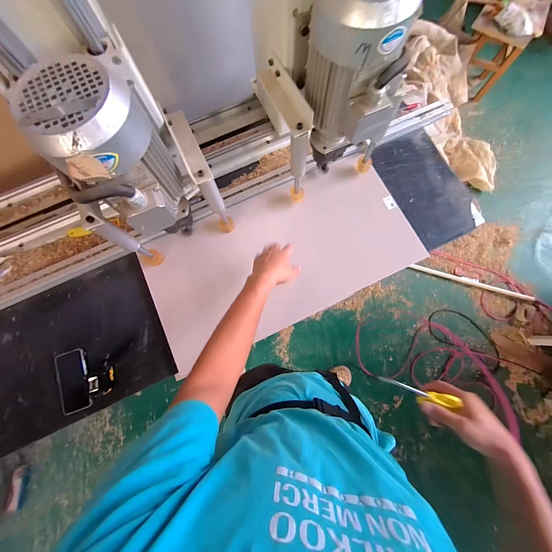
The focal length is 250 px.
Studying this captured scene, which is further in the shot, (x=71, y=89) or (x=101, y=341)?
(x=101, y=341)

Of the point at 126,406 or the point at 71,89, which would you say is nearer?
the point at 71,89

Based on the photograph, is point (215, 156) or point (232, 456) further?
point (215, 156)

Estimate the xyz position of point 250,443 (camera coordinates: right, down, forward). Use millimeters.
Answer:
(-31, 208, 311)

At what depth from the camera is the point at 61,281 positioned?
0.698 m

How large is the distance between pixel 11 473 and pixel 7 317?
1218 millimetres

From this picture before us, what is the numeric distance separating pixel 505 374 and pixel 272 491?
1.744 m

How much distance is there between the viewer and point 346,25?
364mm

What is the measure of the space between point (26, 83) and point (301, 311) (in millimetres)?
1328

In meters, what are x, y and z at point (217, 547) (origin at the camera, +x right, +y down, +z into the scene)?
(-0.044, 0.202, 0.187)

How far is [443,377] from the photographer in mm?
1402

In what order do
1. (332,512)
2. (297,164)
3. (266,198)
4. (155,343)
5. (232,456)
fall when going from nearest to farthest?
(332,512) < (232,456) < (297,164) < (155,343) < (266,198)

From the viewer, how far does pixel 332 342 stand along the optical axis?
4.801ft

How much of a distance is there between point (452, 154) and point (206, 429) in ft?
6.592

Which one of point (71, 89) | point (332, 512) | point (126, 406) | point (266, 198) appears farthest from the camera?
point (126, 406)

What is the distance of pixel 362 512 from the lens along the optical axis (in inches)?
9.52

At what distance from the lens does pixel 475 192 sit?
1679 mm

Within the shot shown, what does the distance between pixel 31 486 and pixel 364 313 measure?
1.972 m

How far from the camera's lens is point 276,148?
0.797 m

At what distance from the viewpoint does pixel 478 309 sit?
149.0cm

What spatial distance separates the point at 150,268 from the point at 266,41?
59.6cm

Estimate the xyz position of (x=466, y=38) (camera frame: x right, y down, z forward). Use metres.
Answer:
(1.144, -1.432, 1.507)

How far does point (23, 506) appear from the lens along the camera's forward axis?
1246 mm
